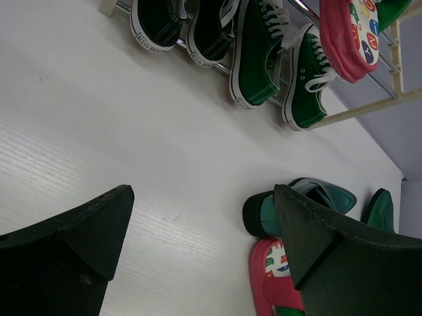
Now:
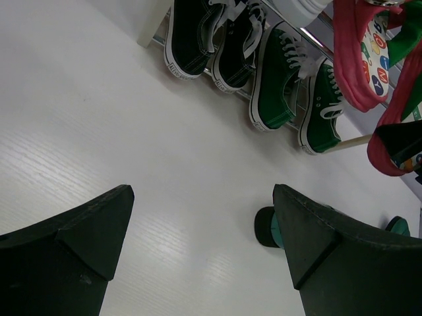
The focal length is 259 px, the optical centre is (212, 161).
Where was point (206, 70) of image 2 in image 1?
[179, 41]
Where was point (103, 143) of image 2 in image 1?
[67, 129]
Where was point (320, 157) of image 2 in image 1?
[305, 132]
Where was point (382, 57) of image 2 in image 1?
[371, 21]
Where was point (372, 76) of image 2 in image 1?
[362, 41]
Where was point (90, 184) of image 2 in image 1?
[55, 176]
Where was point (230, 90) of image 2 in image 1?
[208, 64]
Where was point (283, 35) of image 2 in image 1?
[264, 1]
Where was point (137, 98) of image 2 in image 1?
[103, 75]
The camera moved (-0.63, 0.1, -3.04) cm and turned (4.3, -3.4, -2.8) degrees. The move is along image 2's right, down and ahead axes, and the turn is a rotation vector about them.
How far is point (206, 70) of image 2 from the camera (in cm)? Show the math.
Same point in image 1: (179, 41)
Lens distortion: small
Corrected for the turn = (179, 41) rotated by (-4.3, 3.4, 2.8) degrees = (201, 63)
Disparity in y = 63 - 70 = -7 px, too small to triangulate
Estimated depth ~ 43.6 cm
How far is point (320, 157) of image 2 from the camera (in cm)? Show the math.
Same point in image 1: (305, 132)
Lens distortion: small
Corrected for the turn = (305, 132) rotated by (-4.3, 3.4, 2.8) degrees = (323, 156)
Disparity in x = 323 - 320 = 3 px, too small to triangulate
Estimated depth ~ 60.5 cm
